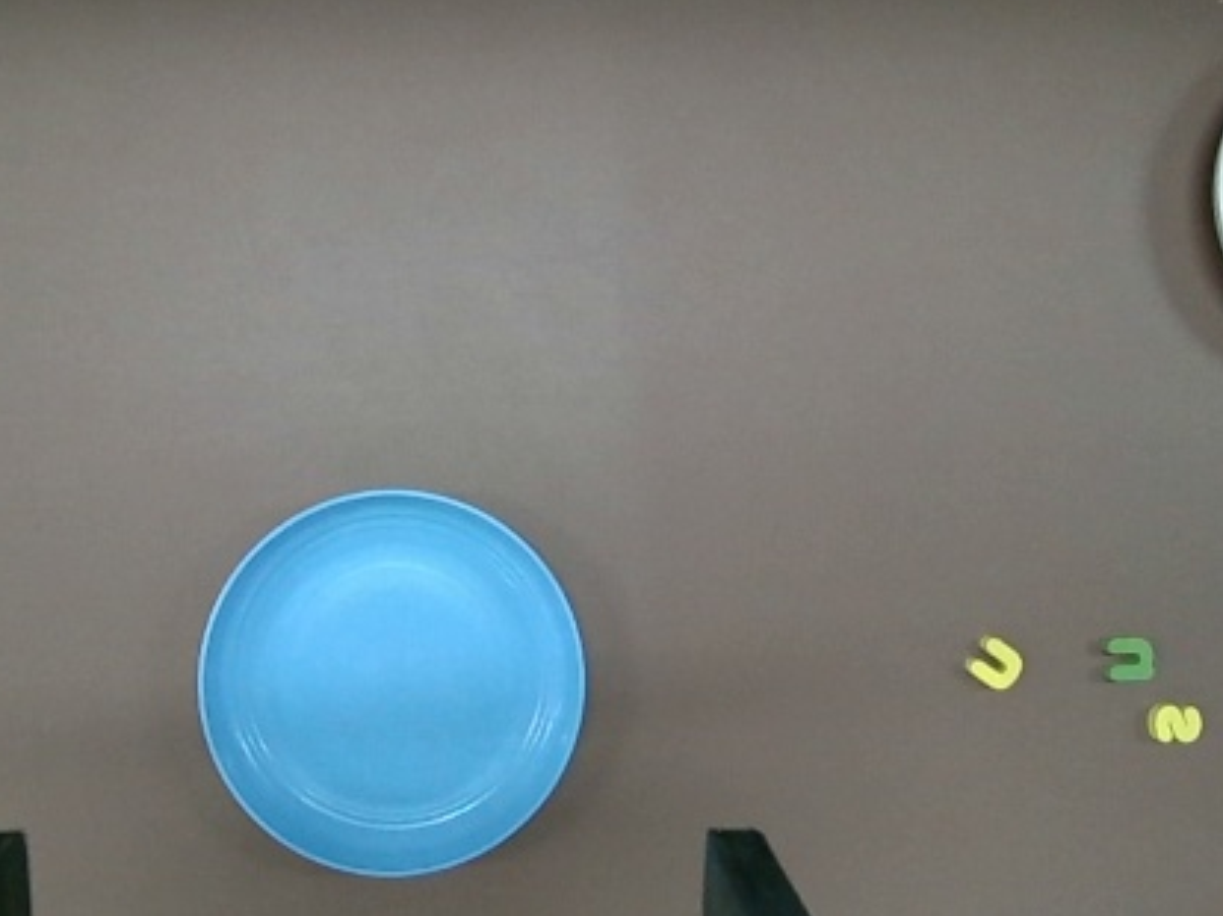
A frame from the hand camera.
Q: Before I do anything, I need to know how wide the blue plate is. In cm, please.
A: 19.8 cm
